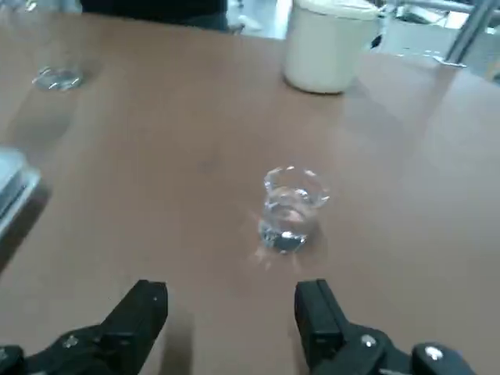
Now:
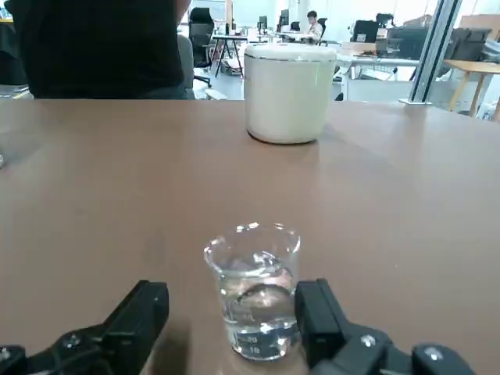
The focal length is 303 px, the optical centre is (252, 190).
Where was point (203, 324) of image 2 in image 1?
[244, 221]
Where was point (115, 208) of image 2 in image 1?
[175, 132]
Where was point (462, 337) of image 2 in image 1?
[412, 253]
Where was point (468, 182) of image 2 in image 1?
[465, 150]
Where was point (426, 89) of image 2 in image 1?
[463, 51]
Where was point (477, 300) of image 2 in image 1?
[432, 235]
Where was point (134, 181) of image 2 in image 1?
[187, 112]
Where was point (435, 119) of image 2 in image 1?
[462, 85]
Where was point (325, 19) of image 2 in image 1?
out of view
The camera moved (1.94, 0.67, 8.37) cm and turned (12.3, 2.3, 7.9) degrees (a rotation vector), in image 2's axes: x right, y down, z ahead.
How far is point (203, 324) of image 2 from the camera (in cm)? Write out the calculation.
Match in image 1: (244, 221)
Lens distortion: small
Corrected for the turn = (244, 221) rotated by (-12.3, -2.3, -7.9) degrees = (240, 291)
Shift in x = 240 - 203 = 37 px
Pixels from centre = 240 - 252 = -12 px
Depth = (focal length × move right - pixels from centre × move ahead) / shift = (303 × 1.94 - (-12) × 8.37) / 37 = (587.82 - (-100.44)) / 37 = 688.26 / 37 = 18.6 cm
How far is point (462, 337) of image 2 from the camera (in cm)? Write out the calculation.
Match in image 1: (412, 253)
Lens distortion: small
Corrected for the turn = (412, 253) rotated by (-12.3, -2.3, -7.9) degrees = (418, 299)
Shift in x = 418 - 462 = -44 px
Pixels from centre = 418 - 252 = 166 px
Depth = (focal length × move right - pixels from centre × move ahead) / shift = (303 × 1.94 - 166 × 8.37) / (-44) = (587.82 - 1389.42) / (-44) = -801.6 / (-44) = 18.2 cm
